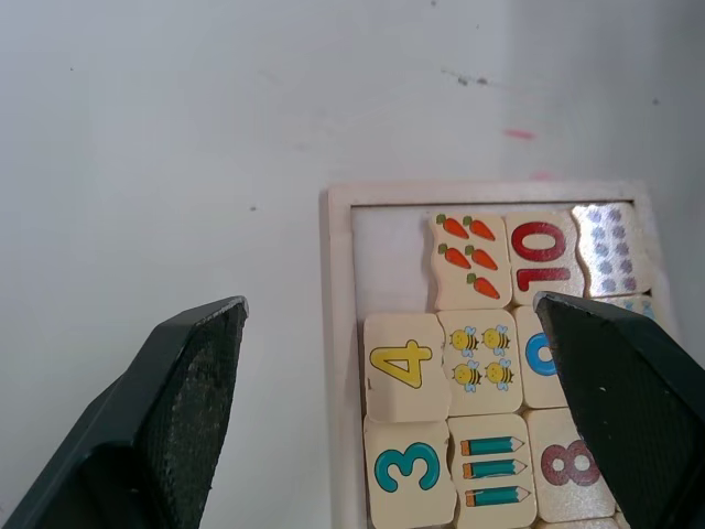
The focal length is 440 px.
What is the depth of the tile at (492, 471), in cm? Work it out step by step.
Real size ≈ 2.7 cm
Endpoints: (452, 475), (531, 469)
Apparent size = √((531 - 452)² + (475 - 469)²) = 79 px
Distance from the camera = focal length × real size / apparent size = 440 × 2.7 / 79 = 15.0 cm
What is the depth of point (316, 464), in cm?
14.4
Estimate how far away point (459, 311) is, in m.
0.153
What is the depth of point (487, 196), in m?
0.167
